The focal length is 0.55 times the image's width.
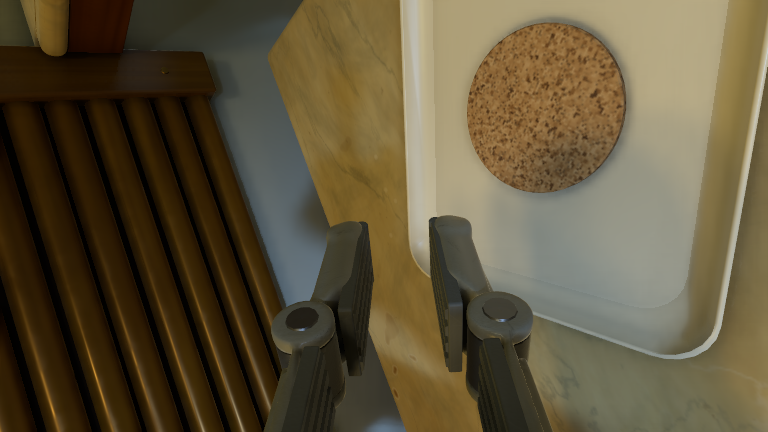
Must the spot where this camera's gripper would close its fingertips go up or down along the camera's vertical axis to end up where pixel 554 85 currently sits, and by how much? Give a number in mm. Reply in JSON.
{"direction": "up", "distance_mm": 94}

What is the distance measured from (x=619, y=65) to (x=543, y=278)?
0.449 feet

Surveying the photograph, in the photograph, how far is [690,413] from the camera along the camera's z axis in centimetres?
24.3

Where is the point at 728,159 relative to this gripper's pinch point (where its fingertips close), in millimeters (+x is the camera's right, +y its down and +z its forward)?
(154, -45, 63)

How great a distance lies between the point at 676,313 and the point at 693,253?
35mm

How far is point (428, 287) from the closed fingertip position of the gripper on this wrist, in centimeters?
24.8

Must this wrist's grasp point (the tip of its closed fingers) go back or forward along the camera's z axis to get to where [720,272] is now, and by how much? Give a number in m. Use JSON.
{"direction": "forward", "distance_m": 0.069}

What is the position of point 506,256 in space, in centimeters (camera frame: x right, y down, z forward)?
(8.7, 2.9, 30.5)

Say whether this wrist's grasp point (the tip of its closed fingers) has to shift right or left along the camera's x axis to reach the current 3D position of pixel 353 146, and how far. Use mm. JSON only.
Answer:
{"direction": "left", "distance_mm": 34}

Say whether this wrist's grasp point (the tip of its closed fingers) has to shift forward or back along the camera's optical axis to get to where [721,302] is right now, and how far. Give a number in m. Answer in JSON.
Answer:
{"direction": "forward", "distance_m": 0.069}

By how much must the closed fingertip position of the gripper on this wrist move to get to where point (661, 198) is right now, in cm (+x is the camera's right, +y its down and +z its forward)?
(14.1, -2.8, 9.1)

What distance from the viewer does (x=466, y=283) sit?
0.358 ft

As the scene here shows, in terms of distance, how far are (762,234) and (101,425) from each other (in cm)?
46.5

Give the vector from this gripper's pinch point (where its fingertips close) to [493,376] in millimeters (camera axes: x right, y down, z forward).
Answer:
(16, 13, -51)

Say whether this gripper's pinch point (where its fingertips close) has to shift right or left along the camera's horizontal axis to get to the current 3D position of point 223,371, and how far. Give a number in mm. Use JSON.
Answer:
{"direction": "left", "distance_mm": 159}

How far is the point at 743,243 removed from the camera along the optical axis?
20.8 centimetres

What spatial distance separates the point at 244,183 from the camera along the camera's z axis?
0.50m

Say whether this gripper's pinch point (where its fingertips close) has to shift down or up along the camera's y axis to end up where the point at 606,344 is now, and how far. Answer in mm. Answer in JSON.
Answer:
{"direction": "down", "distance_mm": 62}

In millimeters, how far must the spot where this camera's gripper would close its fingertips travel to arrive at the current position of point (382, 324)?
316

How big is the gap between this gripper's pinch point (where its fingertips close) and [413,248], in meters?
0.22
